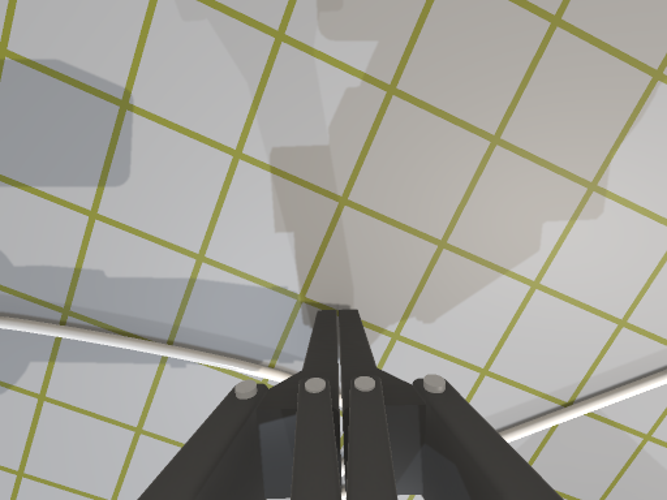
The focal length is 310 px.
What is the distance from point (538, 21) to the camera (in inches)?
3.89

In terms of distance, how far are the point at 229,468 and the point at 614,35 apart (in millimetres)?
161

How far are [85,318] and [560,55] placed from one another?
0.19 meters

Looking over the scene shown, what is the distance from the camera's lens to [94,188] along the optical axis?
10.7cm

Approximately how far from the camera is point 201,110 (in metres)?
0.10

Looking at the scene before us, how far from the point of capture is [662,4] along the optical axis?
98 mm

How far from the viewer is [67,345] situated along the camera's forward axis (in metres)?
0.12

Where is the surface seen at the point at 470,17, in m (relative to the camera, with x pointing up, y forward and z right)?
(0.074, 0.098, 0.044)

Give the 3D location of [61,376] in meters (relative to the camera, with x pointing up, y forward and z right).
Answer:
(-0.050, 0.122, -0.107)

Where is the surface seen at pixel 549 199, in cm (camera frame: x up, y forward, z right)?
(1.8, 11.0, 7.7)

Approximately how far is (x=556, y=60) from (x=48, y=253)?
18.8 cm

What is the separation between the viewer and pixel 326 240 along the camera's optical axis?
0.368ft

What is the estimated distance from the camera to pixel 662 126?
10.6 centimetres

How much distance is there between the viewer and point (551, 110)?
0.10m

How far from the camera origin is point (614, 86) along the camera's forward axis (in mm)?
103
